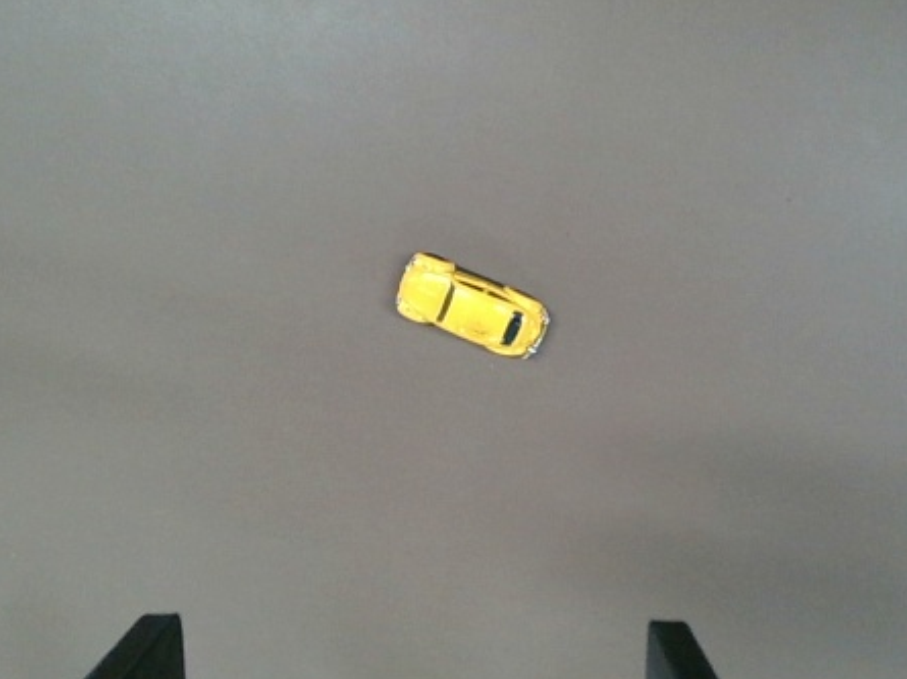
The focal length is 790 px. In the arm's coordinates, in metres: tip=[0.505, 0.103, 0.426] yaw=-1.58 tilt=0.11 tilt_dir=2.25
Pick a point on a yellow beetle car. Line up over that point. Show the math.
Yellow beetle car: at (490, 315)
Going straight down, the gripper lands at: (499, 330)
Gap right in the picture ~ -0.006 m
Gap up in the picture ~ 0.012 m
Picture right, in the arm's axes = (cos(yaw), sin(yaw)) = (cos(-1.58), sin(-1.58)) = (-0.009, -1.000)
Picture up, in the arm's axes = (-sin(yaw), cos(yaw)) = (1.000, -0.009)
Move = gap right * picture right + gap up * picture up = -0.006 * (-0.009, -1.000) + 0.012 * (1.000, -0.009) = (0.012, 0.006) m
New position = tip + move = (0.505, 0.103) + (0.012, 0.006) = (0.517, 0.109) m
Length of the move = sqrt(0.012**2 + 0.006**2) = 0.013 m
Lined up already (within 0.02 m)? 0.013 < 0.02, so yes
